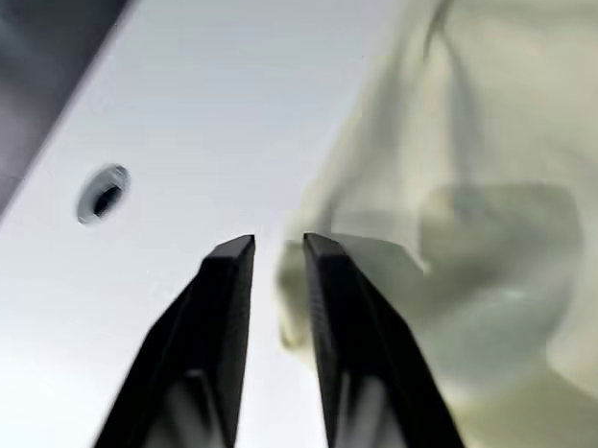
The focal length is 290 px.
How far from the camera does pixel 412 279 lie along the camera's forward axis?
0.11 metres

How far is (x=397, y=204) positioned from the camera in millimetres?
119

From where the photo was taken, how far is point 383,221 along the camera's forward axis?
0.388ft

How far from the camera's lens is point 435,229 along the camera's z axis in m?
0.11

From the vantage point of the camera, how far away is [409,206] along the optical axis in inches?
4.60

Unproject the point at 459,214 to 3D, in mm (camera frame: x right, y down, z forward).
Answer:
(61, -4, 110)

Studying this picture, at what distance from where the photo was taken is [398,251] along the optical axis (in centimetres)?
11.1

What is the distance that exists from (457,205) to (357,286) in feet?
0.22

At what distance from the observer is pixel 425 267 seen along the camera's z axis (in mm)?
106

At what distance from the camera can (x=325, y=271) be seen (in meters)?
0.07

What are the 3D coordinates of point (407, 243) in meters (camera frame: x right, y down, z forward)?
(0.042, 0.007, 0.111)

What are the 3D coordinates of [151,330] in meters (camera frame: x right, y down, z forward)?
(-0.034, 0.025, 0.066)

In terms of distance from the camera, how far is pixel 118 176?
284 mm
